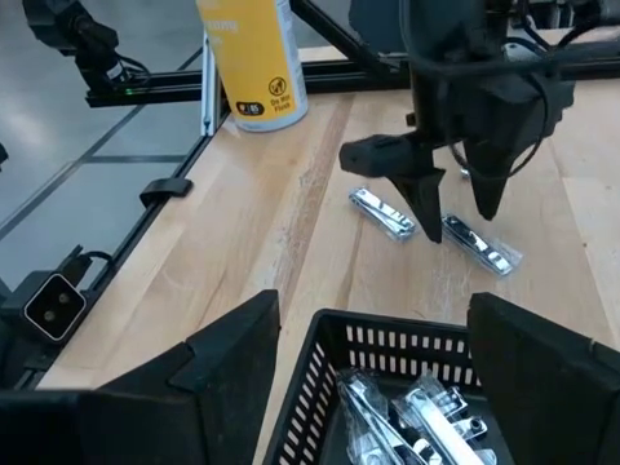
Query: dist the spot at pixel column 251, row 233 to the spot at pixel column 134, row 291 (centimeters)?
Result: 11.6 centimeters
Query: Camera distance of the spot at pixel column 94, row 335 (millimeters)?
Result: 352 millimeters
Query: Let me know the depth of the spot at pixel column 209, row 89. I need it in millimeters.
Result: 567 millimeters
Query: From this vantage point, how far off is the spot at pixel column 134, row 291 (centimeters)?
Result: 38.1 centimeters
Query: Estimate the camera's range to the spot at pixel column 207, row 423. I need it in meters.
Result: 0.061 meters
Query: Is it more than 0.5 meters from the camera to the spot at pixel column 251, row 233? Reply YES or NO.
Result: NO
